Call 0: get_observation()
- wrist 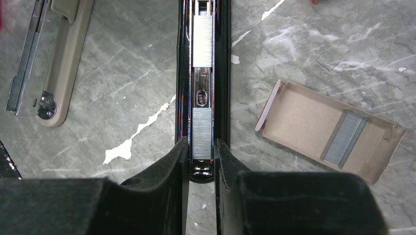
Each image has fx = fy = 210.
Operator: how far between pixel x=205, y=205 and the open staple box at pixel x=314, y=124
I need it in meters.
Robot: It's about 0.103 meters.
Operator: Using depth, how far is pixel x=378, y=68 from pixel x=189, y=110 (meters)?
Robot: 0.123 meters or so.
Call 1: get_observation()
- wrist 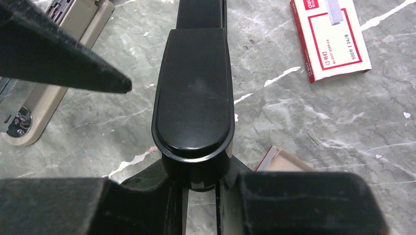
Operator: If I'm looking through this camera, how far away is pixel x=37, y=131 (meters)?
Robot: The camera is 0.187 meters from pixel x=37, y=131.
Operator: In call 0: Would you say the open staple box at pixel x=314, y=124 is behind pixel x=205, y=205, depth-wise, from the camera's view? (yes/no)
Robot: no
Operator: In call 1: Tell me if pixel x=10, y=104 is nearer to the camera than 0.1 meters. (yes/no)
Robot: no
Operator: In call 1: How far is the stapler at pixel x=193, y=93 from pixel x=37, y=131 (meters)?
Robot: 0.189 meters or so.
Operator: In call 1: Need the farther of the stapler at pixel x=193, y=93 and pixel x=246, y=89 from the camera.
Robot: The more distant is pixel x=246, y=89.
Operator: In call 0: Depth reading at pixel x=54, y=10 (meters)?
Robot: 0.172 meters or so.
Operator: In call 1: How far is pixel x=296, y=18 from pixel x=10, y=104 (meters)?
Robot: Just about 0.232 meters.
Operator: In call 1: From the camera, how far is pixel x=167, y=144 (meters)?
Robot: Roughly 0.065 meters.
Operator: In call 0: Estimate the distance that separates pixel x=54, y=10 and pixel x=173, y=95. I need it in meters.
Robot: approx 0.119 meters
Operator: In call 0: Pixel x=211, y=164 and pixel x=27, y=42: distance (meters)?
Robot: Estimated: 0.183 meters.
